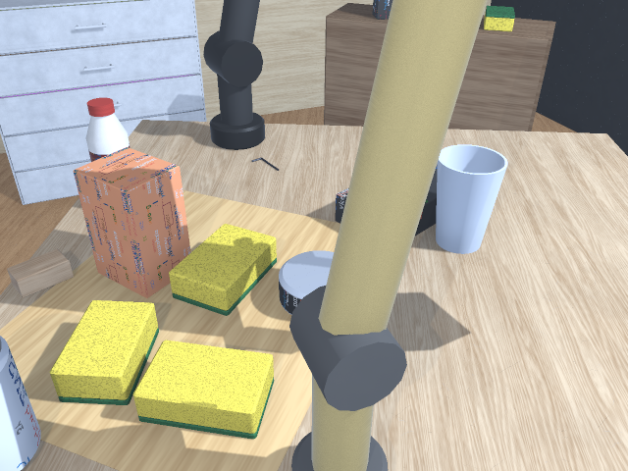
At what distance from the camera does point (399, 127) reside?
10.30 inches

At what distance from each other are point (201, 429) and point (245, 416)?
0.045 meters

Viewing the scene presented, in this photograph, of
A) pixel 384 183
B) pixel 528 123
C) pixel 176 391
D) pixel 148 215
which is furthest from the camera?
pixel 528 123

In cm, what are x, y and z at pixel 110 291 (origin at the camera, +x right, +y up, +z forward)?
(-21.8, -6.0, 61.8)

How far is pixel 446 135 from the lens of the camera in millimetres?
974

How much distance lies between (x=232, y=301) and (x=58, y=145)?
2.071 metres

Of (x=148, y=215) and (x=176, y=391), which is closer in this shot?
(x=176, y=391)

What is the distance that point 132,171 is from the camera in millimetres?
574

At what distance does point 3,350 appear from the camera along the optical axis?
407 millimetres

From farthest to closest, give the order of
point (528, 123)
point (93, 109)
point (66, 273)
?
1. point (528, 123)
2. point (93, 109)
3. point (66, 273)

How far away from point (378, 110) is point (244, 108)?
66.8 centimetres

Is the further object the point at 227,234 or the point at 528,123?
the point at 528,123

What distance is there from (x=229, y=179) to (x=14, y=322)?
1.171 feet

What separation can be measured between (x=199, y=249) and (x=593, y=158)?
0.642 m

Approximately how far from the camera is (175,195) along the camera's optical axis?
59.4 centimetres

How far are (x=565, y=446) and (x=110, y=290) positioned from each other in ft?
1.515

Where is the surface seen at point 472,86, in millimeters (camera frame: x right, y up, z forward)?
(393, 369, 1433)

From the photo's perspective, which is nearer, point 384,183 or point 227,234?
point 384,183

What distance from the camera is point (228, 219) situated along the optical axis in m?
0.744

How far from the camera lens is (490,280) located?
0.642 m

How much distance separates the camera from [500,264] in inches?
26.24

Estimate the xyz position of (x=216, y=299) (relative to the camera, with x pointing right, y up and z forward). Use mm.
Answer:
(-98, -65, 580)

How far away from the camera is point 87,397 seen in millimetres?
487
